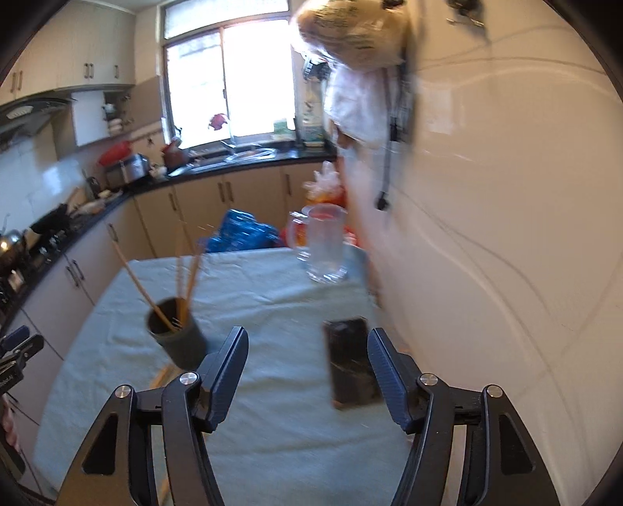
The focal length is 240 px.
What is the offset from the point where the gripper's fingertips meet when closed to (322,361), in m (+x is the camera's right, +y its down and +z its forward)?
(0.022, 0.109, 0.227)

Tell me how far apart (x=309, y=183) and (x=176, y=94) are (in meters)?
1.57

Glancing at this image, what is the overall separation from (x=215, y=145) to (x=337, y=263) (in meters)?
1.82

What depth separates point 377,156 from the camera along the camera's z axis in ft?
2.18

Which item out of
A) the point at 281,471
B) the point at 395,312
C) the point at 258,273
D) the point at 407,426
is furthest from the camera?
the point at 395,312

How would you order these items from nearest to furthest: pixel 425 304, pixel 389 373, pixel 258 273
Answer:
pixel 389 373 → pixel 425 304 → pixel 258 273

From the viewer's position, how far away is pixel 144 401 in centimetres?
6.2

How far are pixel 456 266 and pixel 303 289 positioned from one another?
302 mm

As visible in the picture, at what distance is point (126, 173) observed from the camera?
120.6cm

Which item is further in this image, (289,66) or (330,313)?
(289,66)

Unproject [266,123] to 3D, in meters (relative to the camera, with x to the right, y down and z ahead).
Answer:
(-0.338, -1.190, 1.686)

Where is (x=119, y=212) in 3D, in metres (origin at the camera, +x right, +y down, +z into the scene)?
(-1.228, -0.368, 1.179)

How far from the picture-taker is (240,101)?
155.1 cm

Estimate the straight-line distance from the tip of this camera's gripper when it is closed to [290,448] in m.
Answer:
0.23

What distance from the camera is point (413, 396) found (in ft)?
0.23

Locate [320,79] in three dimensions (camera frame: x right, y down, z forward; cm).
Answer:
(9.2, -134.8, 131.3)

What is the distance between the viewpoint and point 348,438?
252mm

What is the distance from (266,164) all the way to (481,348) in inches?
54.14

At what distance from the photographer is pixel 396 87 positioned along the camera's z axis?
407 mm

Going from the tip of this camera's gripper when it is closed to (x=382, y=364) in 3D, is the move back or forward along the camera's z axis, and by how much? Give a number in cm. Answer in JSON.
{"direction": "back", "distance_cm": 3.6}

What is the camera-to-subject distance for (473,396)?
0.213 ft

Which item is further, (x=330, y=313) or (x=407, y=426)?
(x=330, y=313)

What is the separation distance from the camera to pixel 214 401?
67 mm

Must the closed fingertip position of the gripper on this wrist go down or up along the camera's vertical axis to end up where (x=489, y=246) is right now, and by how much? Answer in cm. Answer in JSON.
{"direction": "up", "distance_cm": 6.7}

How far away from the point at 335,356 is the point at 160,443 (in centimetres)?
31.2

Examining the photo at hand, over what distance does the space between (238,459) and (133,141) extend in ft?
7.82

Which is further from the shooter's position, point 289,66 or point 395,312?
point 289,66
